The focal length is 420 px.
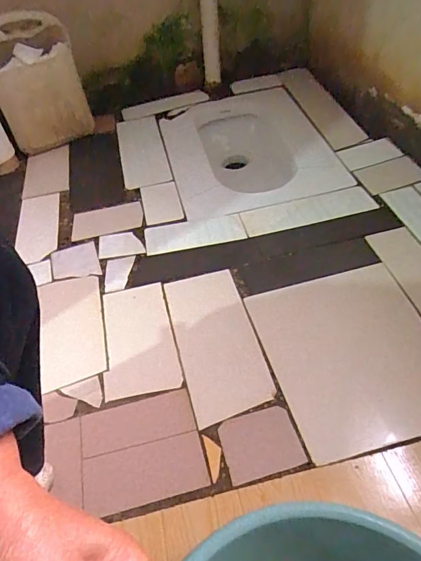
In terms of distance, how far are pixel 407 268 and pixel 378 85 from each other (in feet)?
1.982

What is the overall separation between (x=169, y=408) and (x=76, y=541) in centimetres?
42.5

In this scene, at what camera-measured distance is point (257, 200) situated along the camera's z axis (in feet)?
3.243

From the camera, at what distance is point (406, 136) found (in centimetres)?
101.8

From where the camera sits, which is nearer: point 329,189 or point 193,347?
point 193,347

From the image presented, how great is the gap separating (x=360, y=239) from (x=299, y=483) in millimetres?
502

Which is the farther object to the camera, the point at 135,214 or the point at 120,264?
the point at 135,214

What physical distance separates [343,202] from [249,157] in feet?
1.646

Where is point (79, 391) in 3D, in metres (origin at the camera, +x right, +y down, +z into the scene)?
(-0.207, 0.174, 0.662)

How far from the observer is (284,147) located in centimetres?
135.6

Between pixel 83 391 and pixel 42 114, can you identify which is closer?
pixel 83 391

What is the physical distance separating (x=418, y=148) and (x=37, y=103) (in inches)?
38.32

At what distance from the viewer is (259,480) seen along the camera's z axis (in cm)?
54.7

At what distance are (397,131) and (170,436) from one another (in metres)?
0.888

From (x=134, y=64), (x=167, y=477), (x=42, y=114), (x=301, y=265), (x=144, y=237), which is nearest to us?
(x=167, y=477)

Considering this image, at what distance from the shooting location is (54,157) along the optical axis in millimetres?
1211

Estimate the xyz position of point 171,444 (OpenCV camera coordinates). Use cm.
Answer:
(-5.5, 23.2, 59.7)

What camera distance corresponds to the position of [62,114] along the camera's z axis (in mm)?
1146

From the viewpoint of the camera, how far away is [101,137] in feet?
3.984

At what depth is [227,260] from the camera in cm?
85.1

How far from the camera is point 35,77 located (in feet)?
3.506

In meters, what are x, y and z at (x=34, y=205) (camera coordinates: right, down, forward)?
(-0.449, -0.191, 1.076)

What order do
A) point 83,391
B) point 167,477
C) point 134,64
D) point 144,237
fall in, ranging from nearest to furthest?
point 167,477 → point 83,391 → point 144,237 → point 134,64
